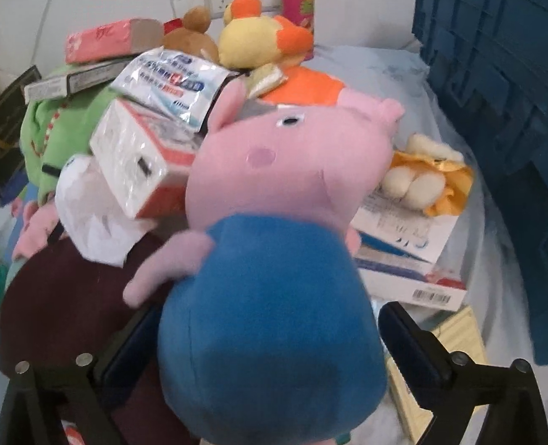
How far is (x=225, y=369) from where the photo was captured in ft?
0.21

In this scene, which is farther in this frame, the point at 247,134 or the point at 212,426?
the point at 247,134

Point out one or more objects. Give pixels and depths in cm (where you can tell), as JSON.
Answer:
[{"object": "blue crate", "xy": [530, 117]}, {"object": "can", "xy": [299, 4]}, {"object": "dark red cloth", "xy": [67, 298], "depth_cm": 13.5}, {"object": "yellow duck plush", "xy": [261, 37], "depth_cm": 23.9}, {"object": "blue shirt", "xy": [277, 256], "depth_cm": 8.7}]

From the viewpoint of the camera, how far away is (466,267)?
0.21m

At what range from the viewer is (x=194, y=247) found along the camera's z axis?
0.302 ft

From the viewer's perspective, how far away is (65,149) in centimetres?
18.4

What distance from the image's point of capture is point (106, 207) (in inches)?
6.81

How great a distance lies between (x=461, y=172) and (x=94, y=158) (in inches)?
10.89

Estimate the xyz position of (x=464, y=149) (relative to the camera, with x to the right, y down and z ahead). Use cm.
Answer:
(28.1, -10.9, 29.6)

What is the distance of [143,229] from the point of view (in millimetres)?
160

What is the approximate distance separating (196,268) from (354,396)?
0.07m

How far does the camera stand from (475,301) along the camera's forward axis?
0.19 m

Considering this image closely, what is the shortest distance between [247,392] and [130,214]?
0.13 metres

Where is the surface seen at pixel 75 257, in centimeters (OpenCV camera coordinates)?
(-14.9, 2.5, 15.2)

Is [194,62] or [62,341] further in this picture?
[194,62]

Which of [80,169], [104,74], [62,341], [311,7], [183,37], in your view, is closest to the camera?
[62,341]

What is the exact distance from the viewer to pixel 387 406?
6.31 inches

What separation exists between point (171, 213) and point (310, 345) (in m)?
0.13
